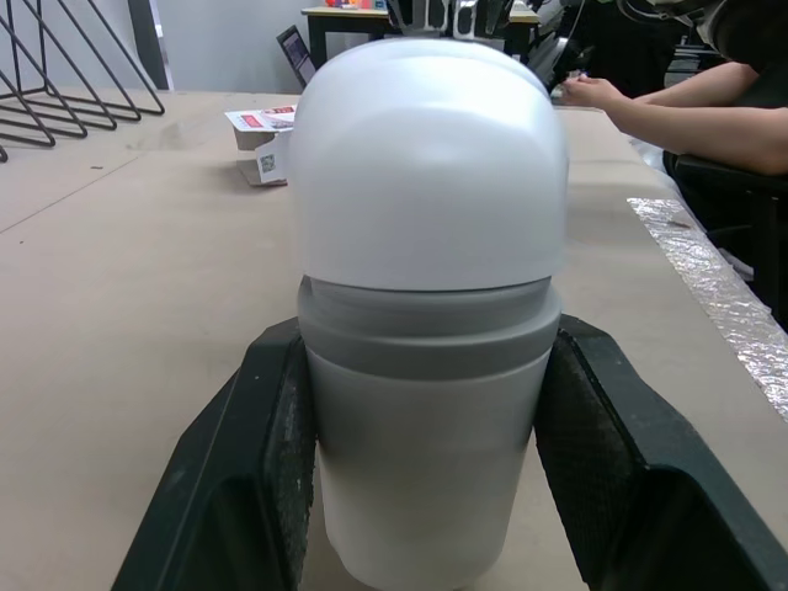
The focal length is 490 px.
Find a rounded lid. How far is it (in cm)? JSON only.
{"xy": [427, 166], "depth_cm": 6.2}
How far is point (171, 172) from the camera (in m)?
0.337
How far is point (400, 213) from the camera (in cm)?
6.3
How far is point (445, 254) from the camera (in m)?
0.064
